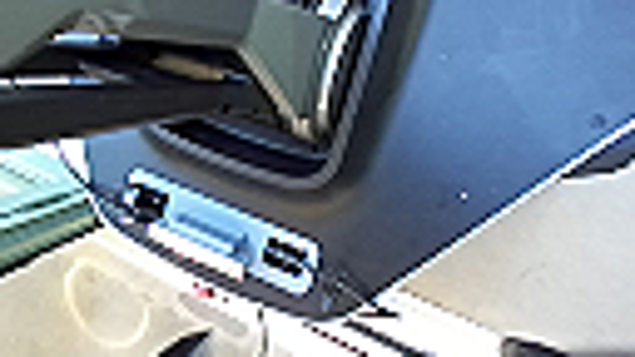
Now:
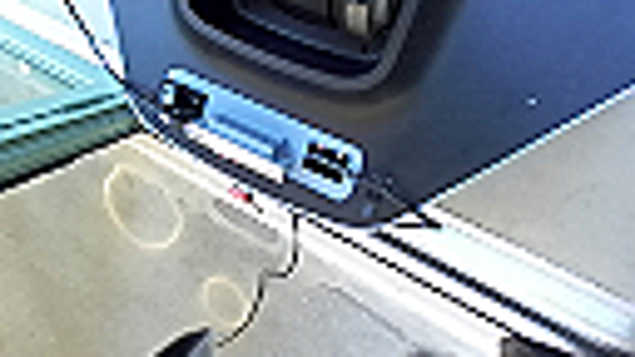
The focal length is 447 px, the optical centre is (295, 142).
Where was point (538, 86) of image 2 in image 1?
[467, 180]
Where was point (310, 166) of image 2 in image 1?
[268, 260]
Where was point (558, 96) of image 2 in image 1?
[485, 189]
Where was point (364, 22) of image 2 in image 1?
[308, 131]
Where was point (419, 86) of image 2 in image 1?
[364, 183]
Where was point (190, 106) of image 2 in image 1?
[151, 206]
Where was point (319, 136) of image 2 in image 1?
[276, 231]
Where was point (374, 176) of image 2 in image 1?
[329, 270]
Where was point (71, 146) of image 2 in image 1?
[30, 245]
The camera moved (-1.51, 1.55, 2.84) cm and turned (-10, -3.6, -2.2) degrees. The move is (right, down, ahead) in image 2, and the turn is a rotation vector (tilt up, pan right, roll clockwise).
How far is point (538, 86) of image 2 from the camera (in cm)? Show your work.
In image 1: (467, 180)
Lens distortion: small
With the camera's turn undone = (467, 180) rotated by (10, 3.6, 2.2) degrees = (500, 109)
Disparity in x = 500 - 538 = -38 px
Pixels from centre = 500 - 295 = 205 px
Depth = (focal length · move right - pixels from centre · move ahead) / disparity = (447 · (-1.51) - 205 · 2.84) / (-38) = (-674.97 - 582.2) / (-38) = -1257.17 / (-38) = 33.1 cm
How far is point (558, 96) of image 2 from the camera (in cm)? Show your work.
In image 1: (485, 189)
Lens distortion: small
With the camera's turn undone = (485, 189) rotated by (10, 3.6, 2.2) degrees = (518, 119)
Disparity in x = 518 - 558 = -40 px
Pixels from centre = 518 - 295 = 223 px
Depth = (focal length · move right - pixels from centre · move ahead) / disparity = (447 · (-1.51) - 223 · 2.84) / (-40) = (-674.97 - 633.32) / (-40) = -1308.29 / (-40) = 32.7 cm
